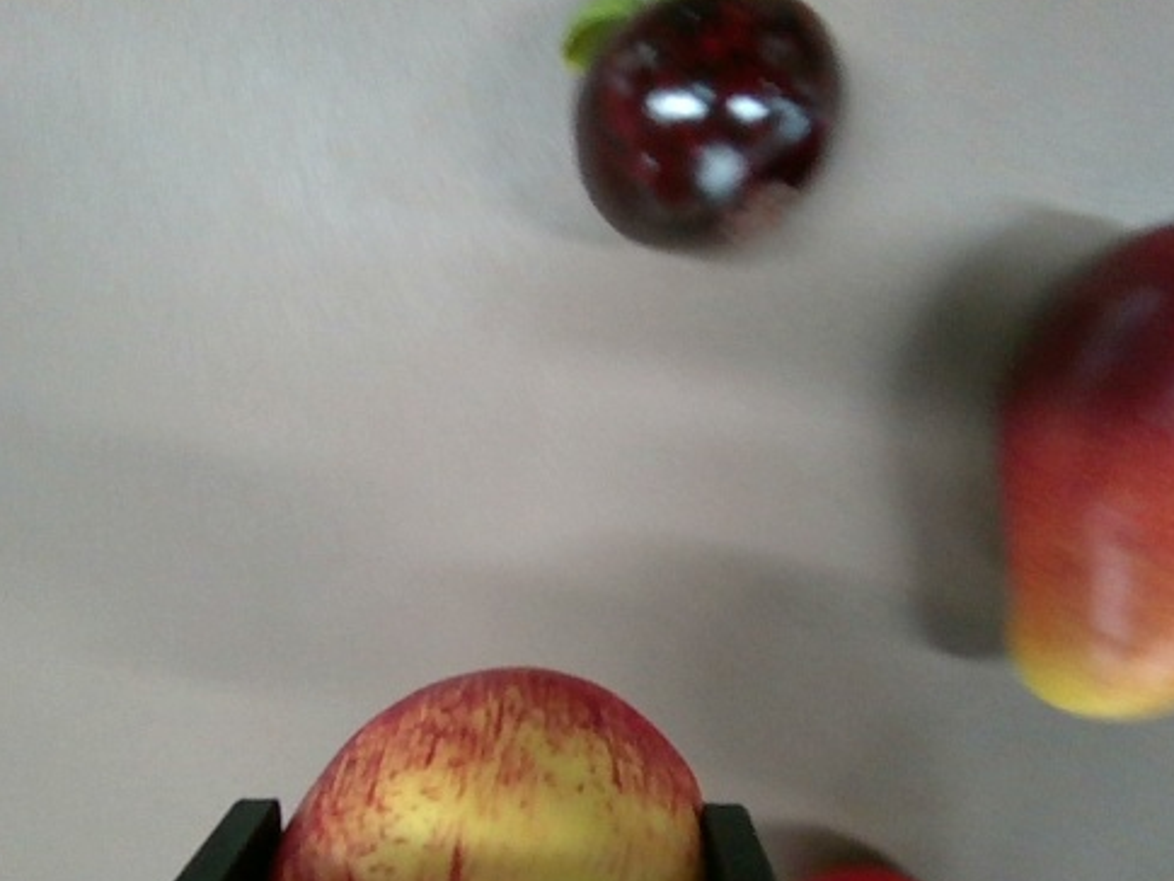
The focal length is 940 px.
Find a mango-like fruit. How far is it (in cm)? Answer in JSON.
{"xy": [1158, 492], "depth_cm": 20.3}
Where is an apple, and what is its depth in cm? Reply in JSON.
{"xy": [480, 855], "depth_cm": 12.2}
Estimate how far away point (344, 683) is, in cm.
29.9
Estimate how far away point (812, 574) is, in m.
0.27
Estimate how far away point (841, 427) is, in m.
0.26
